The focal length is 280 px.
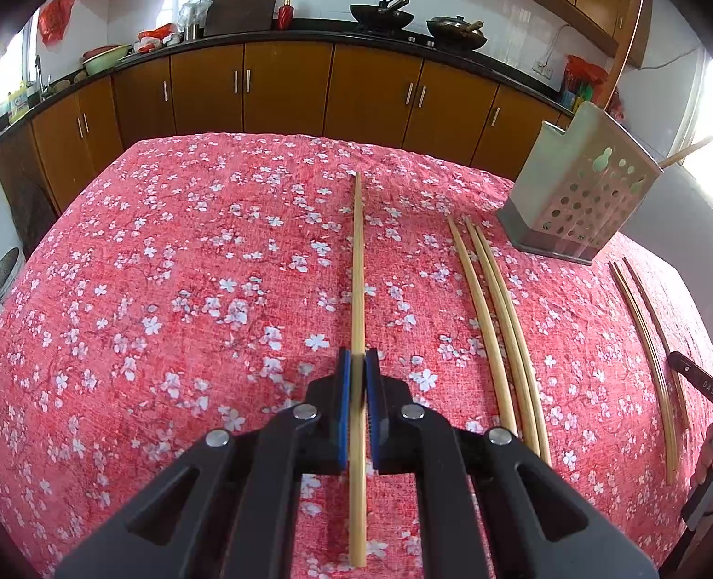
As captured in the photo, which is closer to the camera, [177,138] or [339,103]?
[177,138]

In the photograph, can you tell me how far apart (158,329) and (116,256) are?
0.259 ft

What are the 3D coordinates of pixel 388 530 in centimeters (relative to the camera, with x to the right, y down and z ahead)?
(1.3, 9.7, 8.3)

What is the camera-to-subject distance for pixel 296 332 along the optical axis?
13.5cm

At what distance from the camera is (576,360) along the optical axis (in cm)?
14.9

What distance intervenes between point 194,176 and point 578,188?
32.0cm

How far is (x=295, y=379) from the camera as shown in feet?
0.392

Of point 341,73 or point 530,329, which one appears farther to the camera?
point 341,73

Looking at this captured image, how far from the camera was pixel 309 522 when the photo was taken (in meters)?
0.081

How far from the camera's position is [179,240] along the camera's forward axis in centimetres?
15.9

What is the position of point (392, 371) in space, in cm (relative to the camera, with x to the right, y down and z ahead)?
(1.7, 3.9, 13.0)

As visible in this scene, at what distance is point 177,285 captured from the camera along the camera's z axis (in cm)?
13.8

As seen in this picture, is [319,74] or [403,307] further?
[319,74]

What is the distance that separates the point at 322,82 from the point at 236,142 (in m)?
1.001

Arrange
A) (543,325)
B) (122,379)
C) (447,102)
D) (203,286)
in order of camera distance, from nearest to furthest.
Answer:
1. (122,379)
2. (203,286)
3. (543,325)
4. (447,102)

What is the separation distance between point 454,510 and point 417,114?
1.358 meters

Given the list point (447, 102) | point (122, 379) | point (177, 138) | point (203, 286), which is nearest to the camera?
point (122, 379)

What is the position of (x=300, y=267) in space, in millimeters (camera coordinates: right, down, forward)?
(-32, -12, 161)

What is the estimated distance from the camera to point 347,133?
115.8 cm

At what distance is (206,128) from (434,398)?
144.8cm

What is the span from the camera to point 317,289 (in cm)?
15.3

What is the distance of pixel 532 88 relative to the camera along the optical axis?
1.273 metres

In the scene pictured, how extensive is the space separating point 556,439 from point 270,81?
1.351 meters
